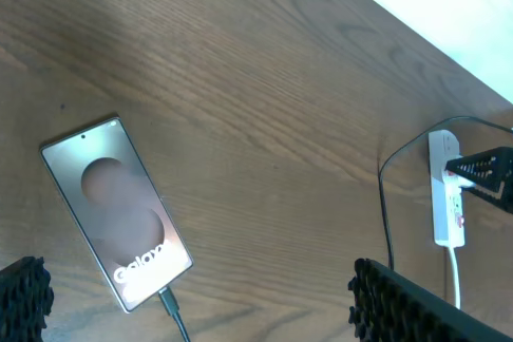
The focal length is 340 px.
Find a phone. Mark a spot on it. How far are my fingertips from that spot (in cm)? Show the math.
Where the fingertips would meet: pixel (205, 278), depth: about 9.5 cm
Phone: pixel (94, 165), depth: about 30.5 cm
Forward = object depth - fingertip depth = 30.5 - 9.5 = 21.0 cm
Right of the fingertips: about -10.1 cm
Down from the fingertips: about -2.6 cm
Distance = sqrt(forward^2 + right^2 + down^2) = sqrt(21.0^2 + (-10.1)^2 + (-2.6)^2) = 23.4 cm
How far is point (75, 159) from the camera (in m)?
0.297
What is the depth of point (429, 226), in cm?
58.5
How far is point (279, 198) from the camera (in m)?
0.421
